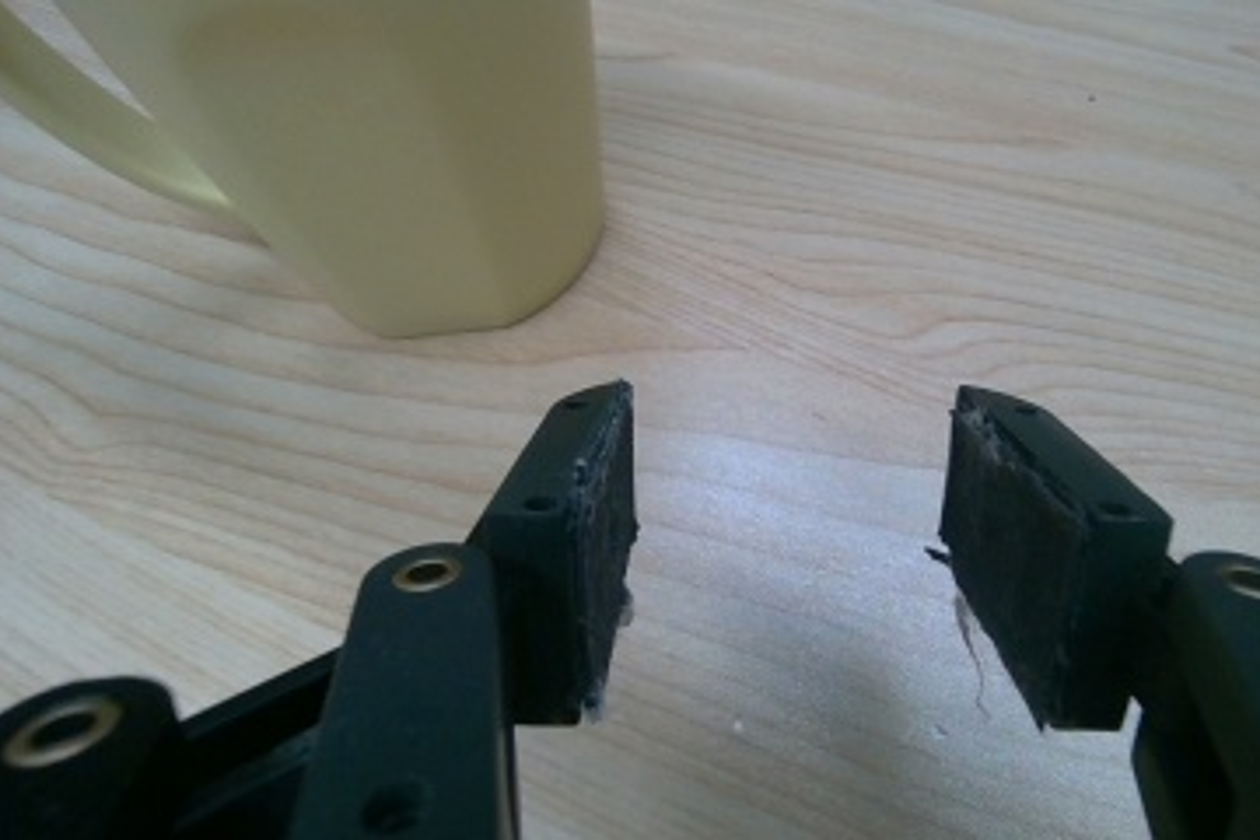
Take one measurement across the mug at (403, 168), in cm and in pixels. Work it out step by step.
True size ≈ 9.9 cm
Edges: (110, 168), (600, 168)
Size in the image = 600 - 110 = 490 px
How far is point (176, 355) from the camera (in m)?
0.171
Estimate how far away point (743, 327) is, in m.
0.170
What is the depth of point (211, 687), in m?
0.131
